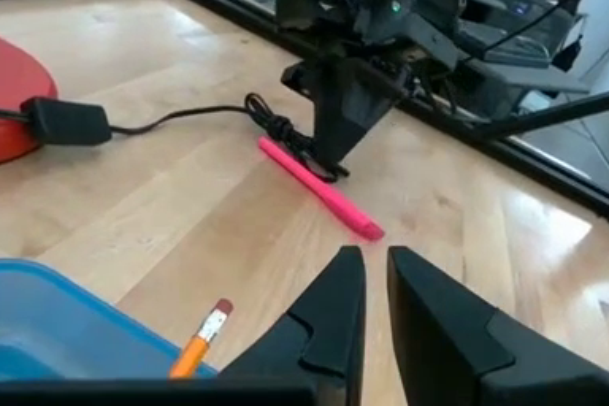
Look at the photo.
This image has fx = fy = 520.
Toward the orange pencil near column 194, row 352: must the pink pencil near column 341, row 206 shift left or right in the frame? Left
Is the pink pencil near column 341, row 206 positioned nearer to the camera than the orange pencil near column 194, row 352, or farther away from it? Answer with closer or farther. Farther
